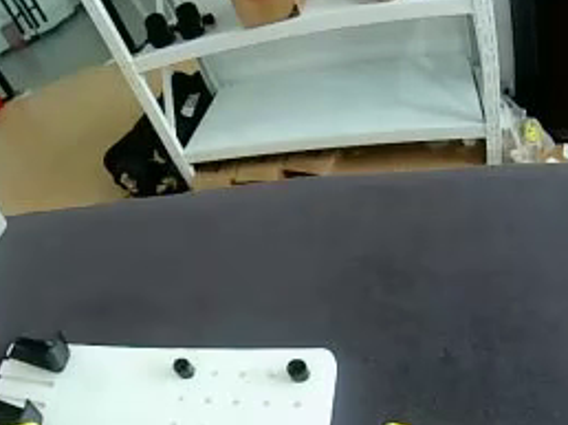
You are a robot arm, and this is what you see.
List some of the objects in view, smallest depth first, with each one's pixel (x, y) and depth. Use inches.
1. white metal shelf: [406, 100]; 56.9 in
2. cardboard box: [304, 164]; 62.8 in
3. cardboard box: [269, 168]; 65.1 in
4. black backpack: [137, 164]; 69.9 in

